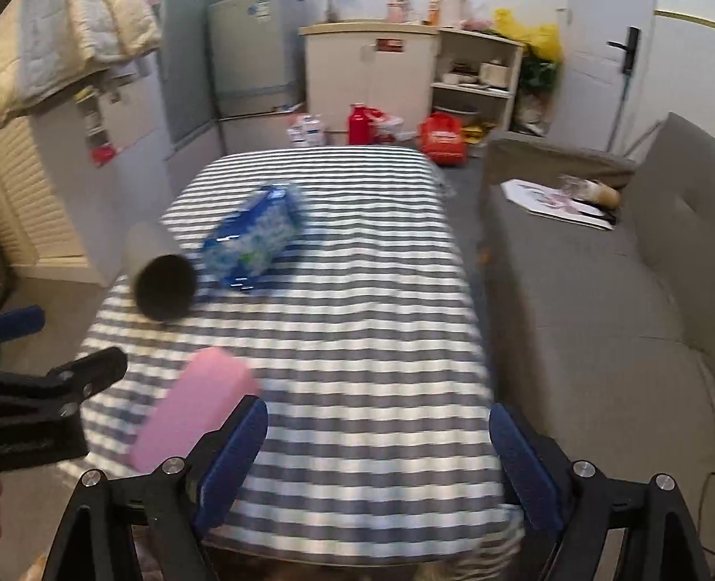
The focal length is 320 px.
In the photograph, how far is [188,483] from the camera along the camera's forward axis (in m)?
0.062

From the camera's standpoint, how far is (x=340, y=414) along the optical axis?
0.210 meters

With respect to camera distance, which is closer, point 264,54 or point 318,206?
point 318,206

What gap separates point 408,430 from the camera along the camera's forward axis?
0.200 m

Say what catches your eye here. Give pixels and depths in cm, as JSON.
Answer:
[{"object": "grey sofa", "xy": [615, 328], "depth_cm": 49.3}]

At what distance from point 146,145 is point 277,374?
5.014 feet

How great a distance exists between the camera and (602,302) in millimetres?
542

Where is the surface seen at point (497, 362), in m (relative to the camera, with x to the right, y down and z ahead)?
(0.319, 0.161, 0.673)

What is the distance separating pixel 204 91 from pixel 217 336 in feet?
6.445

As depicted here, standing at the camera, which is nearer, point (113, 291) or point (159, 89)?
point (113, 291)

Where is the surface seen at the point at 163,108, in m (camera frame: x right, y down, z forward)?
(-0.995, -0.935, 1.217)

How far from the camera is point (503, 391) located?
1.966ft

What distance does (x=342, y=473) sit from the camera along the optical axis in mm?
181

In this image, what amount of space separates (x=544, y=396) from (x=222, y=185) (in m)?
0.615

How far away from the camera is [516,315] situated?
593 mm

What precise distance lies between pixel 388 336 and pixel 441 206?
0.224 metres

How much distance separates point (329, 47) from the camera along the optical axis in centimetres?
142.1

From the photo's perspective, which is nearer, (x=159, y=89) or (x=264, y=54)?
(x=159, y=89)
